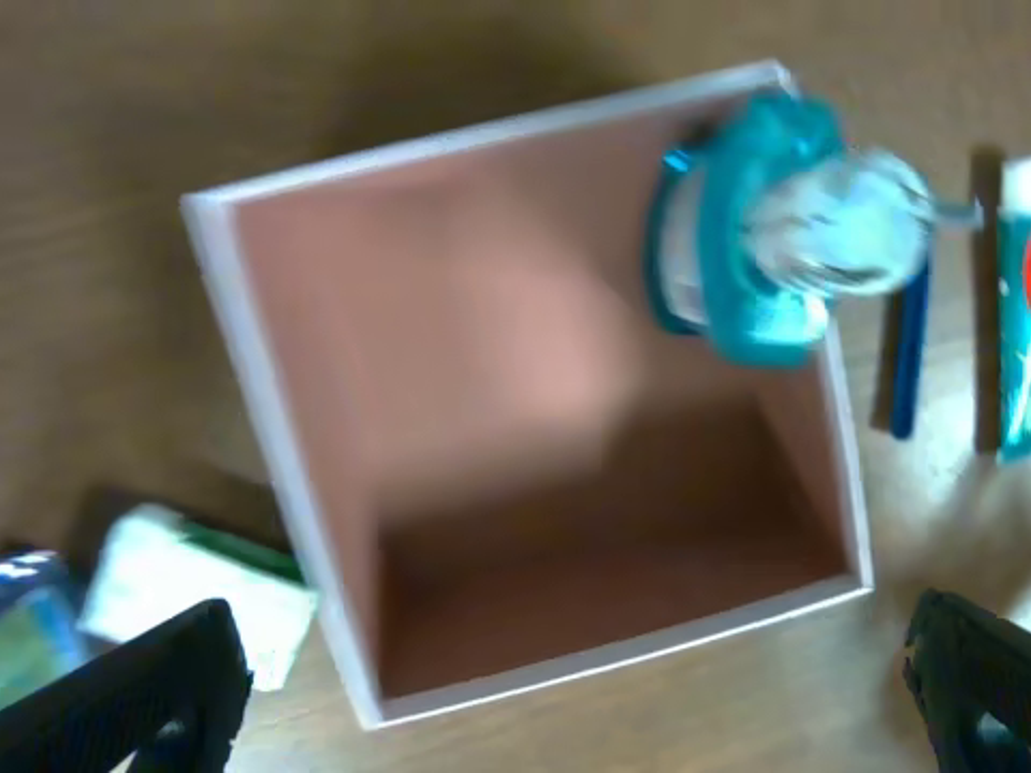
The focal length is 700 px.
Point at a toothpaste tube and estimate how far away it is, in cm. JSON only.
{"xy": [1025, 205], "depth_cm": 31.8}
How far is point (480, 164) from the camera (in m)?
0.305
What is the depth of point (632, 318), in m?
0.324
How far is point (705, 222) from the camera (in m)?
0.191
